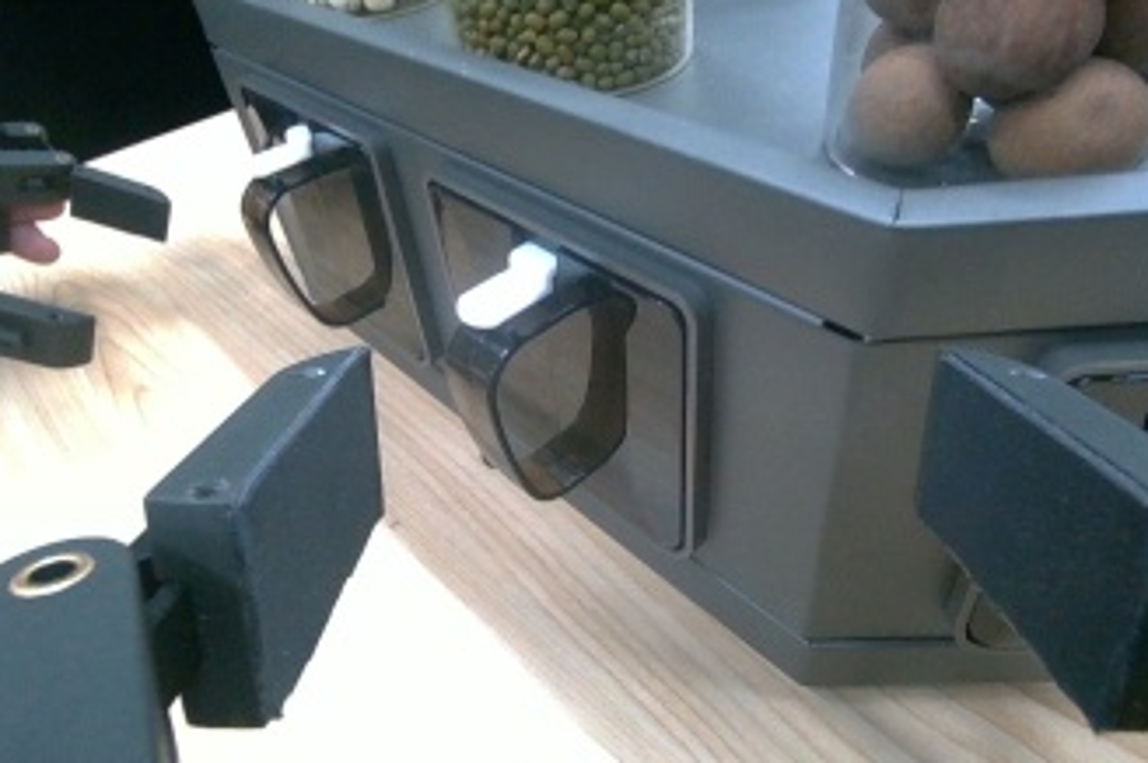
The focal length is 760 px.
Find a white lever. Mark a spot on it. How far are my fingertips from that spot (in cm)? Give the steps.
Where the fingertips would meet: at (646, 387), depth ≈ 11.2 cm
White lever: at (519, 285), depth ≈ 15.1 cm
Forward = object depth - fingertip depth = 15.1 - 11.2 = 3.9 cm
Right of the fingertips ≈ -2.2 cm
Down from the fingertips ≈ -1.8 cm
Distance = √(forward² + right² + down²) = √(3.9² + (-2.2)² + (-1.8)²) = 4.8 cm
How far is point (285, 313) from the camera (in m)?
0.344
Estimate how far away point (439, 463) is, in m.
0.260
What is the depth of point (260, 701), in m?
0.069
